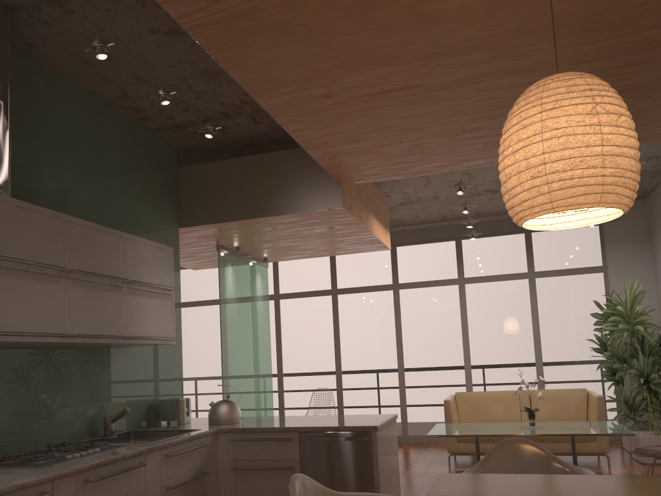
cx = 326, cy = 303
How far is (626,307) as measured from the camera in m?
6.64

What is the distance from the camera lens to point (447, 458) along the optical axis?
7392 mm

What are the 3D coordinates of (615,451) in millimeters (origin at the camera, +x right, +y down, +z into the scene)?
(3705, 1893, 7304)

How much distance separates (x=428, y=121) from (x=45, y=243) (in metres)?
2.36

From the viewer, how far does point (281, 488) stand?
13.1 ft

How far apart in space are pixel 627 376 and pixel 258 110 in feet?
21.0

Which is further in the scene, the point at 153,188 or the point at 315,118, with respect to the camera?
the point at 153,188

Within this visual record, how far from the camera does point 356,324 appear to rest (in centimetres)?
921

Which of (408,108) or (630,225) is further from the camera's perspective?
(630,225)

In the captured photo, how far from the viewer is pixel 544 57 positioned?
9.27 ft

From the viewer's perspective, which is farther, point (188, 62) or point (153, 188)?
point (153, 188)

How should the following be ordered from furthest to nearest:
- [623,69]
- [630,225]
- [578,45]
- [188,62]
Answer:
[630,225] → [188,62] → [623,69] → [578,45]

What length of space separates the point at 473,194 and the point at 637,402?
329 centimetres

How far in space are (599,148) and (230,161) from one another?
13.0 feet

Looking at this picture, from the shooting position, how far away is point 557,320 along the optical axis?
27.3 ft

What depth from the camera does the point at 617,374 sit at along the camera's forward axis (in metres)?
6.76

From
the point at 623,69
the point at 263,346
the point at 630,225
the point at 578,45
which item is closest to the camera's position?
the point at 578,45

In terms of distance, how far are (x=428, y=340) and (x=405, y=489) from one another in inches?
134

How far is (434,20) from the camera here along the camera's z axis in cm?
246

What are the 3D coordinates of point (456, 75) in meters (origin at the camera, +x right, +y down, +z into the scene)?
(0.68, -1.18, 2.96)

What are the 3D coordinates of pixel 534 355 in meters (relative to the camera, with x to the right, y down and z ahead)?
(3.06, 0.77, 8.37)

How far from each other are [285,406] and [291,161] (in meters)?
5.40

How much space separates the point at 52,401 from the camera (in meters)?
3.62
